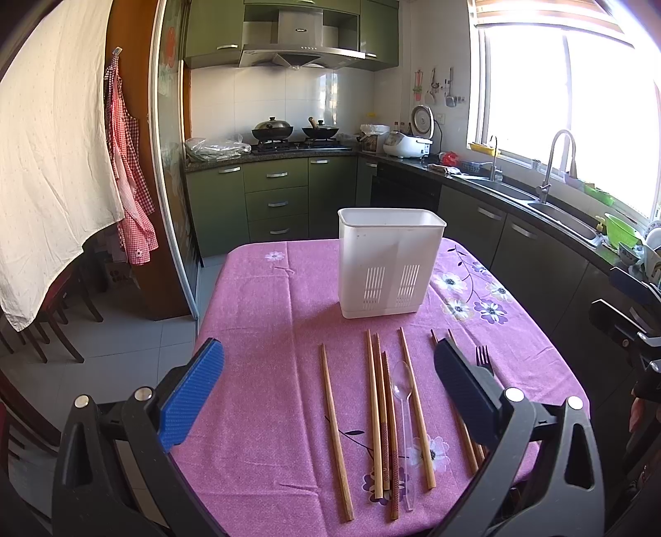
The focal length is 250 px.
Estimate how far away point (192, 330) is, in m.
1.280
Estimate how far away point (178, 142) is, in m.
1.339
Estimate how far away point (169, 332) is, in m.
1.245
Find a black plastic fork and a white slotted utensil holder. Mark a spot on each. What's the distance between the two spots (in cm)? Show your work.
Black plastic fork: pixel (483, 359), depth ≈ 30.5 cm
White slotted utensil holder: pixel (388, 264), depth ≈ 33.7 cm
Offset in the image plane ≈ 20.1 cm
Depth offset = 33.7 - 30.5 = 3.2 cm
Straight-line distance = √(offset in the image plane² + depth offset²) = √(20.1² + 3.2²) = 20.4 cm
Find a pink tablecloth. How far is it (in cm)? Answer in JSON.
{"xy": [269, 331], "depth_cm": 36.5}
